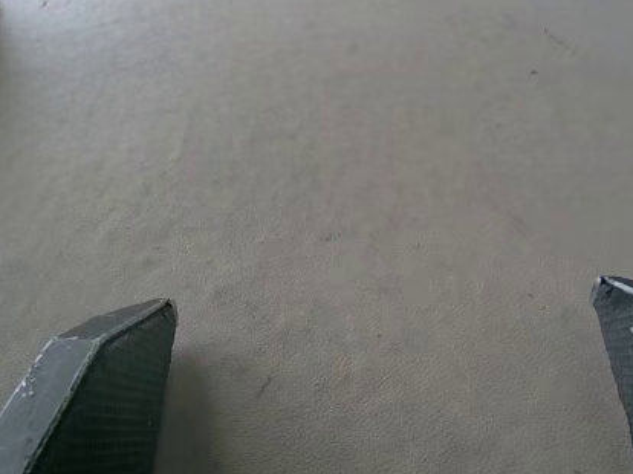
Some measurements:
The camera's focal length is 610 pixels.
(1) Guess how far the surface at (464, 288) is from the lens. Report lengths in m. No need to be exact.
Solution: Estimated at 0.12 meters.
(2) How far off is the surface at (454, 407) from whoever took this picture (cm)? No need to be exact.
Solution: Around 10 centimeters.
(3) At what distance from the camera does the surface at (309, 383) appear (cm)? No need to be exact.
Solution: 10 centimeters or so.
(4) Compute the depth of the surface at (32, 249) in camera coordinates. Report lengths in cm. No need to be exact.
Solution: That's 13 centimeters.
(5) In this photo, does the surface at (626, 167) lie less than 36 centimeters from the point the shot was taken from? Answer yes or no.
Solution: yes
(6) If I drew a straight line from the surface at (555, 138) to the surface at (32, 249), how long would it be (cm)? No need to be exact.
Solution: Close to 13 centimeters.
